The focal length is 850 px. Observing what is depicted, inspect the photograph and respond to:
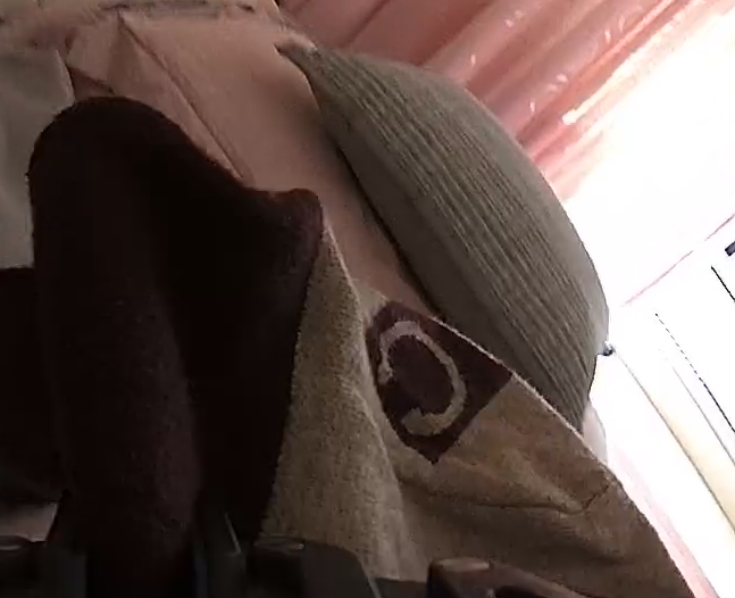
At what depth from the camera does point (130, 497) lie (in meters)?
0.112

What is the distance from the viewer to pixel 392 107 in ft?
2.484

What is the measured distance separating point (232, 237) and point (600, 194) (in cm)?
174.2

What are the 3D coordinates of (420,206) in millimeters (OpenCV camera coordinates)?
(49, -81, 760)

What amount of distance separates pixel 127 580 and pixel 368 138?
0.673 metres

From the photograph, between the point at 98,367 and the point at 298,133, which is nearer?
the point at 98,367

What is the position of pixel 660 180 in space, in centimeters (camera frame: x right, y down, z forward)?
(63.1, -24.6, 173.1)

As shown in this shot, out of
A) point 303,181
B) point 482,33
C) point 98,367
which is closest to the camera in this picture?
point 98,367

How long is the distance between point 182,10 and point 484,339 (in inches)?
21.24

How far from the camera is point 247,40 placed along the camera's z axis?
0.799 meters

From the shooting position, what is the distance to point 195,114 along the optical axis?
72.2 cm

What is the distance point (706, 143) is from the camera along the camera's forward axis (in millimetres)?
1669

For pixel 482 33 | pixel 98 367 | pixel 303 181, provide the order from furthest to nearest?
pixel 482 33, pixel 303 181, pixel 98 367

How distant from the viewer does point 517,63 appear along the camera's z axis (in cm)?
166.4

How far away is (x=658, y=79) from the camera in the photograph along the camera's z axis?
1.638 metres

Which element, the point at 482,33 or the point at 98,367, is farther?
the point at 482,33

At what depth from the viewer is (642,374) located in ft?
8.176

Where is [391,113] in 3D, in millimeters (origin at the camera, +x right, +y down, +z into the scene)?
(25, -164, 755)

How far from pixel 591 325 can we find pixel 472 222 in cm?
15.4

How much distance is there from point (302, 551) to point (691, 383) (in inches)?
102.37

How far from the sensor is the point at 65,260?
0.123 metres

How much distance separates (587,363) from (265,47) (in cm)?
42.5
